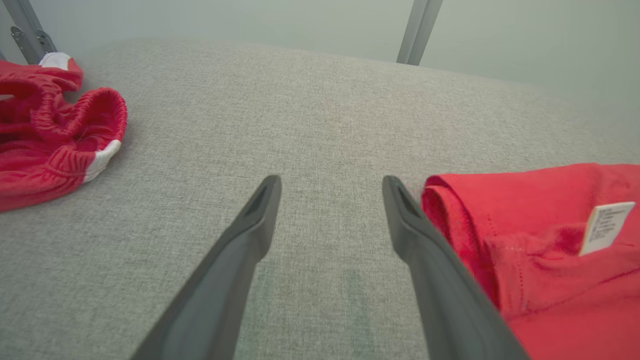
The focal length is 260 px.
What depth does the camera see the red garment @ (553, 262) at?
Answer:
Looks like 138 mm.
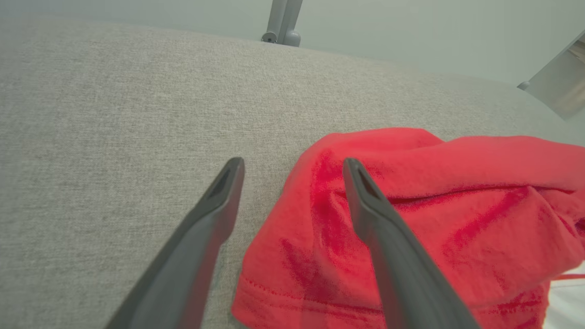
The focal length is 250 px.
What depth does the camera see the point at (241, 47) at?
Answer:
Looks like 246 mm.
